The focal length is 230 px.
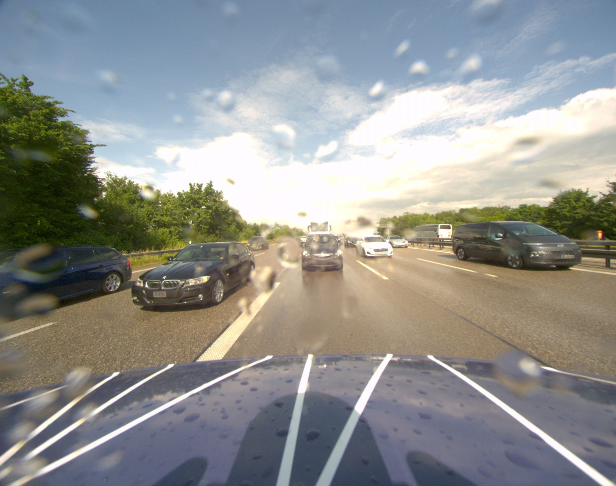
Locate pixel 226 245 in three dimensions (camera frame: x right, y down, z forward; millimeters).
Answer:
(-9637, 278, 27978)

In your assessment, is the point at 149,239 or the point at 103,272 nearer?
the point at 103,272

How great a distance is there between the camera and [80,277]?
5.88 m

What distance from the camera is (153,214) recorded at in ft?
79.9

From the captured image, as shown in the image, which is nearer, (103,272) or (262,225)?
(103,272)

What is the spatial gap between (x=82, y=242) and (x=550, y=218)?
2239 inches

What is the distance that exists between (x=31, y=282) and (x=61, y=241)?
11.5 m

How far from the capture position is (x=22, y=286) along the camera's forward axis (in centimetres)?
483

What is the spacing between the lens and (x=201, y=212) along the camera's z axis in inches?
1147

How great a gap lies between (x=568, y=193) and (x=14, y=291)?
52.7m

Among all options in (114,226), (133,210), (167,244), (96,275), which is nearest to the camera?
(96,275)

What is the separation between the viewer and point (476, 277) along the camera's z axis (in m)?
8.36

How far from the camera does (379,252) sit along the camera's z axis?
14.8 metres

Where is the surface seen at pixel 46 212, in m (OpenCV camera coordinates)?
(-13.79, -1.65, 12.50)

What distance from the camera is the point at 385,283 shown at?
306 inches

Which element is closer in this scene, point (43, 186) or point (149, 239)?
point (43, 186)

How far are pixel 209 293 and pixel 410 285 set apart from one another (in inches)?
234

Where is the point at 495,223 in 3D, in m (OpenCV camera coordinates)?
(59.01, -6.25, 72.22)

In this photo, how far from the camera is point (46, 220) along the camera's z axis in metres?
12.3

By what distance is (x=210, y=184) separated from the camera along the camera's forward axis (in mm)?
30534

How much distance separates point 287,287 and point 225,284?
2508 mm

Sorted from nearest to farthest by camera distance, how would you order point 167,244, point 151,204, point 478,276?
point 478,276, point 167,244, point 151,204

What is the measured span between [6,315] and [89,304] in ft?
5.70
